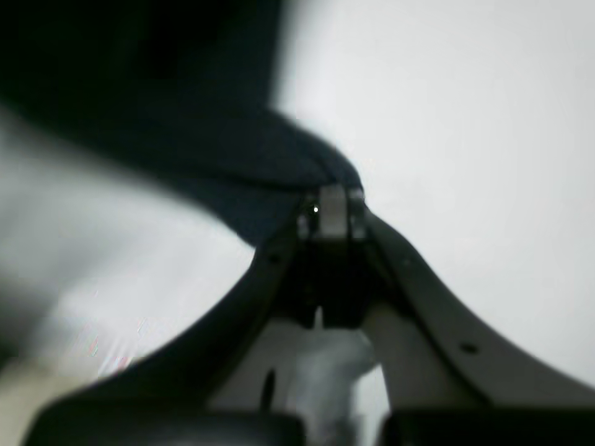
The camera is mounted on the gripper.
Q: Which one's further back, pixel x=578, y=244 or pixel x=370, y=37? Use a full sentence.
A: Of pixel x=578, y=244 and pixel x=370, y=37, the one sitting further away is pixel x=578, y=244.
Q: Report the point-to-point distance between pixel x=8, y=316 and pixel x=545, y=298. Roughly is fine. Use a full sentence.
A: As the crow flies, pixel x=8, y=316 to pixel x=545, y=298 is 42 cm.
Q: Please give distance of pixel x=546, y=127 from pixel x=372, y=33. Roughly is fine. Use a full sentence.
A: The 3D distance between pixel x=546, y=127 and pixel x=372, y=33 comes to 17 cm.
Q: What depth would a depth sensor at the camera report for pixel x=38, y=161? Roughly is fine. Use a full sentence.
A: The camera is separated from pixel x=38, y=161 by 24 cm.
